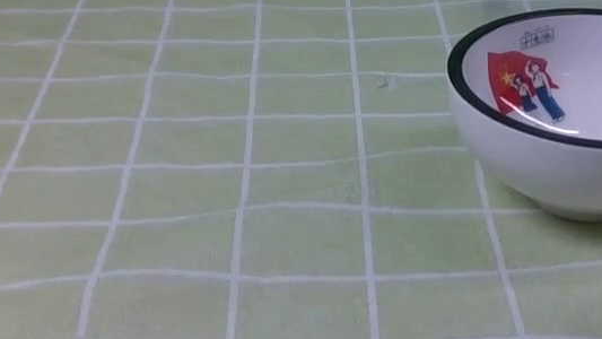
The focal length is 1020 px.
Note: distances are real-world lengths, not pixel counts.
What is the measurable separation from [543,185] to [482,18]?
0.659 feet

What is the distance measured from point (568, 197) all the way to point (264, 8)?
0.25 metres

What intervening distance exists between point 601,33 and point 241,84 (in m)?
0.16

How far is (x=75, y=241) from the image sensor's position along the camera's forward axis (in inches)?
14.75

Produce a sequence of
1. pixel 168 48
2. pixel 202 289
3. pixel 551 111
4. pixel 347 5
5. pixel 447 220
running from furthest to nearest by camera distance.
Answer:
pixel 347 5
pixel 168 48
pixel 551 111
pixel 447 220
pixel 202 289

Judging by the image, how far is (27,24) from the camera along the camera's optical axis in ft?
1.76

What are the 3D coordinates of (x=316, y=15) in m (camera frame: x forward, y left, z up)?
(0.537, -0.009, 0.079)

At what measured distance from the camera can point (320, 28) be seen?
523 millimetres

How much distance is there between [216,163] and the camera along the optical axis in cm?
41.8

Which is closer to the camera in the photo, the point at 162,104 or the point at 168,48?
the point at 162,104

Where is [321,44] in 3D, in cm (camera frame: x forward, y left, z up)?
(50.6, -1.0, 6.1)

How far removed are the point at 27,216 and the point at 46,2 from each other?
0.653 ft

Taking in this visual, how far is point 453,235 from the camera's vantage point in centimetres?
36.9

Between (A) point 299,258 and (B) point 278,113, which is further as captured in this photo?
(B) point 278,113

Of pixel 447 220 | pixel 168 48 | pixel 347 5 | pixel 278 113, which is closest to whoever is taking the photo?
pixel 447 220

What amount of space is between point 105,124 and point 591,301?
0.724ft

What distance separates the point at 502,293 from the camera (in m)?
0.34

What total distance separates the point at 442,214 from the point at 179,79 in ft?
0.52

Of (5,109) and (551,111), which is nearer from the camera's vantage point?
(551,111)

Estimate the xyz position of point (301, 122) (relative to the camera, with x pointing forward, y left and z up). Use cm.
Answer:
(44.2, 0.0, 2.0)

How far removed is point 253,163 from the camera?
0.42m

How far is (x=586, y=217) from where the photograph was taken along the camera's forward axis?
0.36 meters

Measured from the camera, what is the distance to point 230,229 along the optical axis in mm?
377
